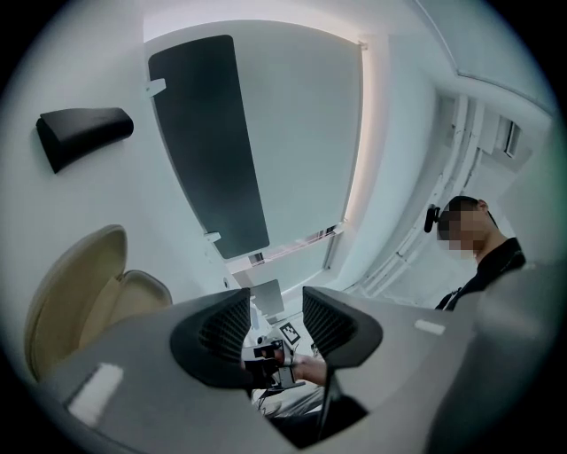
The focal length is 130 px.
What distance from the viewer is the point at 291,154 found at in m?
0.628

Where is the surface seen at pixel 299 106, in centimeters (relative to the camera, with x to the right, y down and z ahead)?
(8.7, -53.3, 48.9)

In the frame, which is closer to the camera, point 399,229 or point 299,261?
point 299,261

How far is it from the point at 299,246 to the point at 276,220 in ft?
1.473

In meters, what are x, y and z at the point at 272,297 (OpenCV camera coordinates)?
(-0.060, 0.596, 0.995)

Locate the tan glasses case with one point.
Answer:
(78, 292)

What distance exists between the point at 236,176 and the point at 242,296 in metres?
0.401

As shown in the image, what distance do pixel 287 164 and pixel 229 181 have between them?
0.356 meters

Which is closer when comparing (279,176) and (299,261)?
(279,176)

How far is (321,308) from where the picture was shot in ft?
0.281

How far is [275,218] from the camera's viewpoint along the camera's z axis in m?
0.842

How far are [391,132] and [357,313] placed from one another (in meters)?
1.003

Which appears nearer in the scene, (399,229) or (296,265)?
(296,265)

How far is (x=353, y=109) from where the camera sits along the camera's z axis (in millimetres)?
565

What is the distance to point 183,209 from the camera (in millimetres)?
367

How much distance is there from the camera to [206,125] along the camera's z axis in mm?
297

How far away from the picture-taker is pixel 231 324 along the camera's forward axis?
0.079m

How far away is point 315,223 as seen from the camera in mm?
1032
